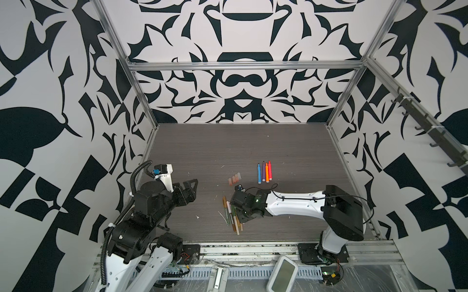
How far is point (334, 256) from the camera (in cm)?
64.4
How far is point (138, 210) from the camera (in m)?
0.46
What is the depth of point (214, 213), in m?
0.86
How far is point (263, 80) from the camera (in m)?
1.05
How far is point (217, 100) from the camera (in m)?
1.14
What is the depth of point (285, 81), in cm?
104.5
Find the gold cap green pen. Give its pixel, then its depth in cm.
(228, 222), 83.2 cm
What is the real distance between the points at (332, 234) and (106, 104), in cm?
100.5
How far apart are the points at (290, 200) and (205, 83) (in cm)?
79.4
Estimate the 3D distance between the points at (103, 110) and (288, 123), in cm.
104.4
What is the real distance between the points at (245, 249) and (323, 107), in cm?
94.1
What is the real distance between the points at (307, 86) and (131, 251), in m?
1.09
